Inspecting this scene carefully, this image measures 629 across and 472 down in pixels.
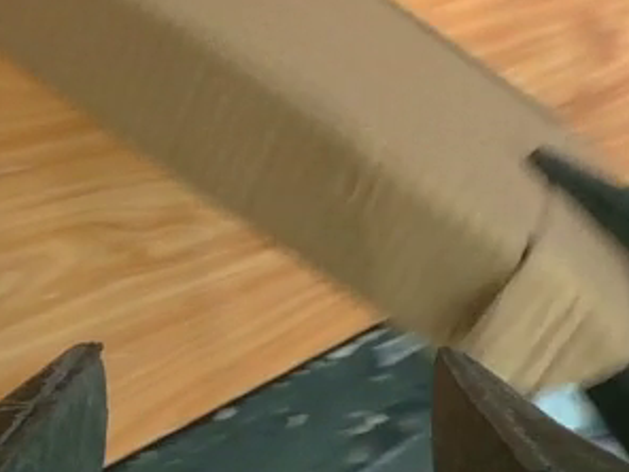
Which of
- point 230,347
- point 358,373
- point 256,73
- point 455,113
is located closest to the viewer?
point 256,73

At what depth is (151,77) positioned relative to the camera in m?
0.192

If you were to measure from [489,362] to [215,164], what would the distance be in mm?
68

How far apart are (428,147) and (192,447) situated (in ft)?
0.732

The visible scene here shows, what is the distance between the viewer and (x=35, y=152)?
330 mm

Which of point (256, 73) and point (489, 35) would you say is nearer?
point (256, 73)

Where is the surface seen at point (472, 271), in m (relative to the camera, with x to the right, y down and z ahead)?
(0.030, 0.007, 0.179)

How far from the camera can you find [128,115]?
0.642ft

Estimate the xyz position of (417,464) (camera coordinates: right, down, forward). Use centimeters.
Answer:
(5.3, 12.0, 48.3)

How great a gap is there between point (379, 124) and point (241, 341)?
8.83 inches

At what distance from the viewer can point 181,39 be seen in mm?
188

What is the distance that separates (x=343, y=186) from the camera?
183 millimetres

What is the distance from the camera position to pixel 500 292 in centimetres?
17.9

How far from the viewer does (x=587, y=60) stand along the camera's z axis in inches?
24.89

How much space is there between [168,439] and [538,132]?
0.627 ft

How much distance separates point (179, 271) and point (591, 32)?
38.7 centimetres

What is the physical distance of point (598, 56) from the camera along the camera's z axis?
643 millimetres

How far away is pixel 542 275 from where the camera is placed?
178mm

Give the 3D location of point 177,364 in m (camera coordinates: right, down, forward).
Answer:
(-0.057, 0.053, 0.376)

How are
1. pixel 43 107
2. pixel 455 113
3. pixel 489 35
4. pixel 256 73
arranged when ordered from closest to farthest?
pixel 256 73 < pixel 455 113 < pixel 43 107 < pixel 489 35

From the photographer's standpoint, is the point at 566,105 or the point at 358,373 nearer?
the point at 358,373

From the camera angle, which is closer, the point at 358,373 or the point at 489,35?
the point at 358,373

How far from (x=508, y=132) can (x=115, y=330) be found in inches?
6.79
